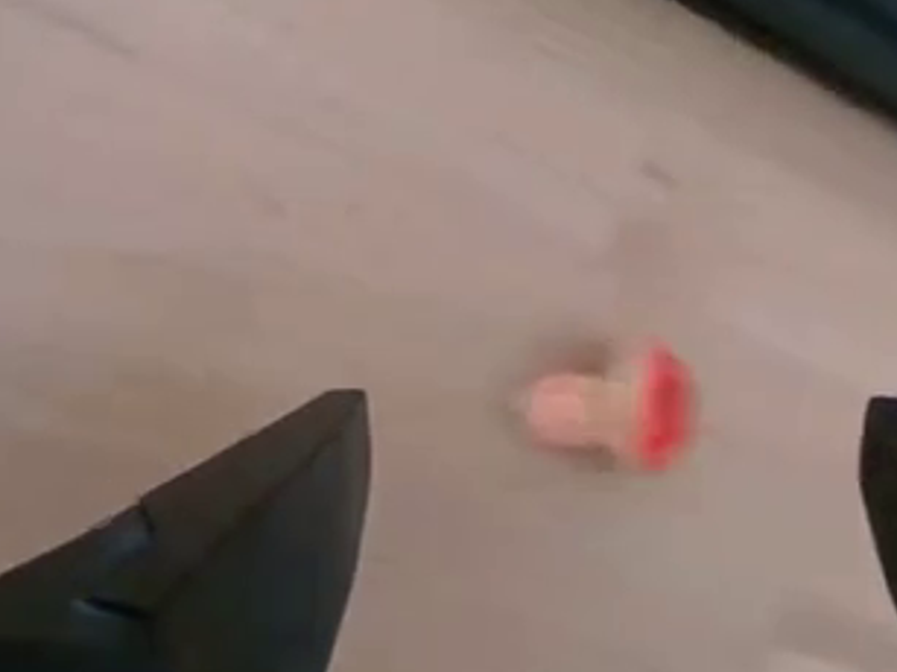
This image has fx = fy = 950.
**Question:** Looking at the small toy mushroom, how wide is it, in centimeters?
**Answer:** ~2.0 cm

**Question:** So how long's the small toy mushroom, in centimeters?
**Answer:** ~3.2 cm

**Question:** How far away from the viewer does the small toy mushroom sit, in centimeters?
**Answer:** ~19.2 cm

